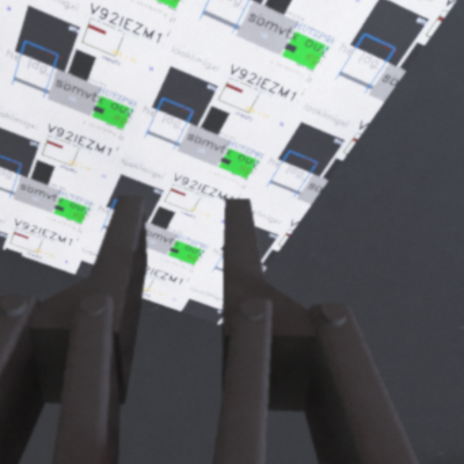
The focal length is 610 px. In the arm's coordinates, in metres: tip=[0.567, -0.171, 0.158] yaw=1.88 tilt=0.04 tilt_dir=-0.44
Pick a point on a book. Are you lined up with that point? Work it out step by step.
Book: at (197, 38)
Spot straight below the gripper: (203, 81)
Offset right in the image ~ -0.002 m
Offset up in the image ~ 0.016 m
Image right, in the arm's axes = (cos(yaw), sin(yaw)) = (cos(1.88), sin(1.88)) = (-0.304, 0.953)
Image up, in the arm's axes = (-sin(yaw), cos(yaw)) = (-0.953, -0.304)
Move = offset right * image right + offset up * image up = -0.002 * (-0.304, 0.953) + 0.016 * (-0.953, -0.304) = (-0.015, -0.007) m
New position = tip + move = (0.567, -0.171) + (-0.015, -0.007) = (0.552, -0.178) m
Distance to move = sqrt((-0.015)**2 + (-0.007)**2) = 0.017 m
Lined up (within 0.02 m)? 0.017 < 0.02, so yes
